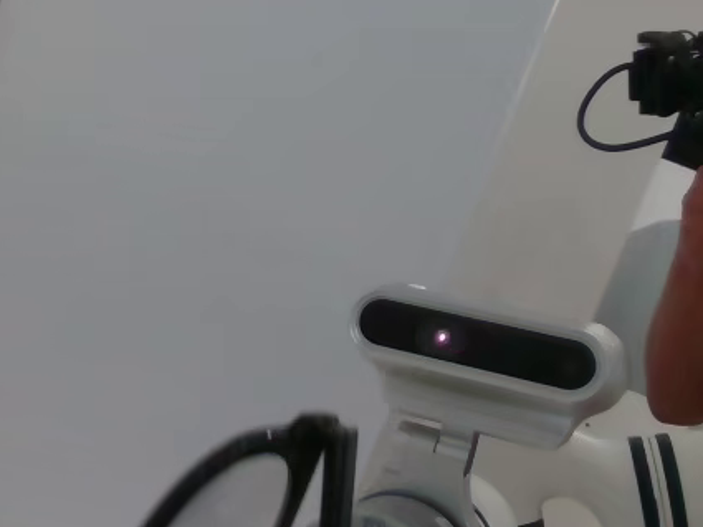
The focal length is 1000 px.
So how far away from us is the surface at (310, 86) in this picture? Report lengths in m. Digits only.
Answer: 0.731
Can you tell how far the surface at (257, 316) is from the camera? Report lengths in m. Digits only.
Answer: 0.727
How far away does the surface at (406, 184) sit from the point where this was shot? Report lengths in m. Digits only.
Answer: 0.731
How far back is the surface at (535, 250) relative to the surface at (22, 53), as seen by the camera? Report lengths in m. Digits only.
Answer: 0.721
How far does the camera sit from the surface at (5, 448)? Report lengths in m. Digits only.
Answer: 0.714
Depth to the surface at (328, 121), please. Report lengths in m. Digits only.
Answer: 0.731
